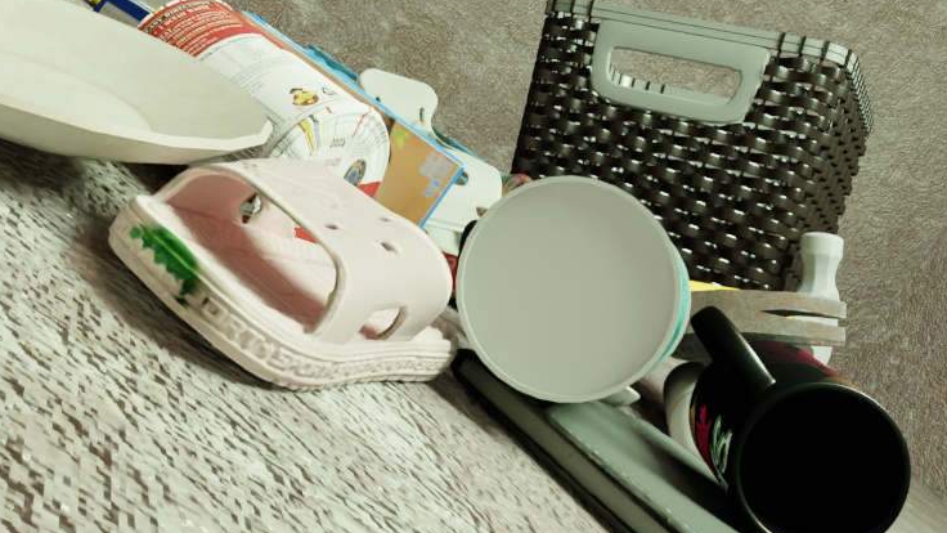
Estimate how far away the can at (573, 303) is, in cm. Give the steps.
Endpoints: (455, 288), (690, 290)
Actual span ≈ 11.7 cm
Span in the image = √((690 - 455)² + (290 - 288)²) = 235 px
Focal length ≈ 1180 px
Depth = focal length × actual span / span in the image = 1180 × 11.7 / 235 = 58.7 cm
